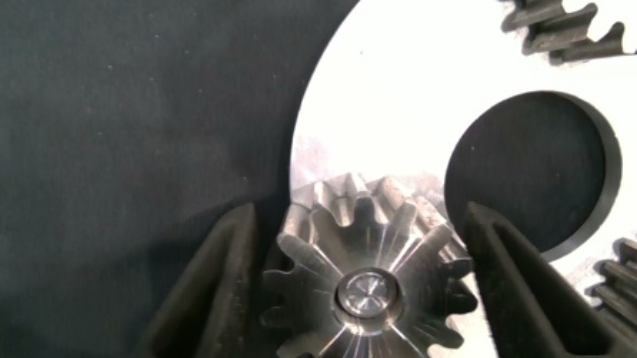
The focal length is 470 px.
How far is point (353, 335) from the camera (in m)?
0.106
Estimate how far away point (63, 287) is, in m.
0.144
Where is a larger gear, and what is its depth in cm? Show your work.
Location: (372, 288)
Opposite edges: (293, 262), (455, 312)
Size in pixels = sqrt((455 - 293)^2 + (312 - 262)^2) = 170 px
Physical size: about 3.9 cm
Distance from the camera = focal length * physical size / size in pixels = 470 * 3.9 / 170 = 10.8 cm
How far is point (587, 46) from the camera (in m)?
0.109
